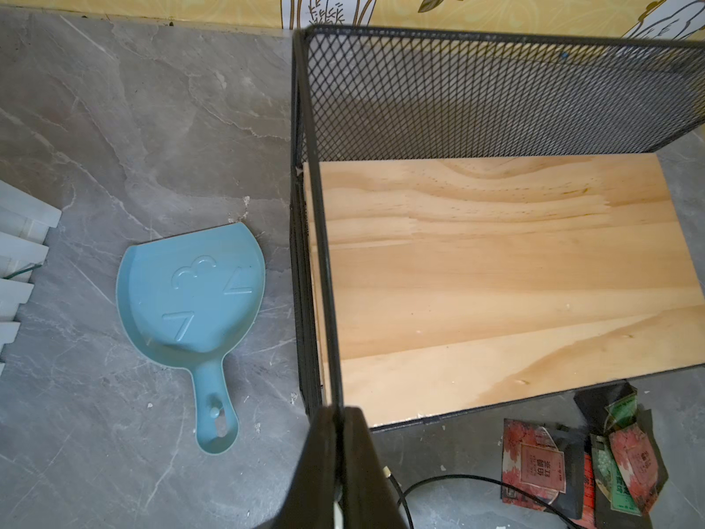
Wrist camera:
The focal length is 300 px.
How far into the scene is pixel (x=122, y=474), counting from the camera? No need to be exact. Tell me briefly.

Around 26 cm.

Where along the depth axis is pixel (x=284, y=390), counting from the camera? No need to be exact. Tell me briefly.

Somewhere near 31 cm.

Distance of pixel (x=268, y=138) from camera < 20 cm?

No.

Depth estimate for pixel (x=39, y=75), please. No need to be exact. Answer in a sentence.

The depth is 30 cm.

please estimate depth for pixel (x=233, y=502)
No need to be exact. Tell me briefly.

28 cm or so.

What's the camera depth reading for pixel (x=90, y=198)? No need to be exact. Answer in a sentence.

It's 29 cm away.

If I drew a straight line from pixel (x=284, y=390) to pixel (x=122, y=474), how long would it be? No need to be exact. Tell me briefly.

Somewhere around 16 cm.

